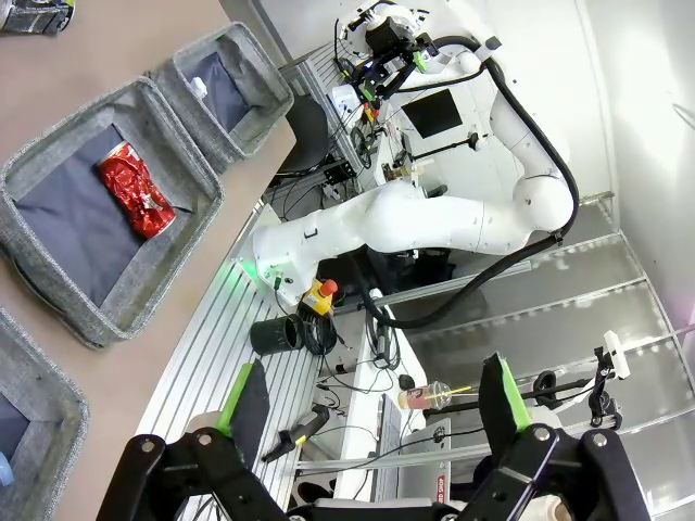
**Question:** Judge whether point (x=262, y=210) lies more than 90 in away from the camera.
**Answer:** Nope

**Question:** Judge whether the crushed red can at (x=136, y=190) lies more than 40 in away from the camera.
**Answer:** Nope

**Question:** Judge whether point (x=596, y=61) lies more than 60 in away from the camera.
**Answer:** Yep

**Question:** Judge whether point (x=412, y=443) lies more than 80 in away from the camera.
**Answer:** Nope

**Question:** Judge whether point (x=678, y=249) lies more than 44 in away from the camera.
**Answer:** Yep

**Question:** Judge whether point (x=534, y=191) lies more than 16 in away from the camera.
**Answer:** Yep

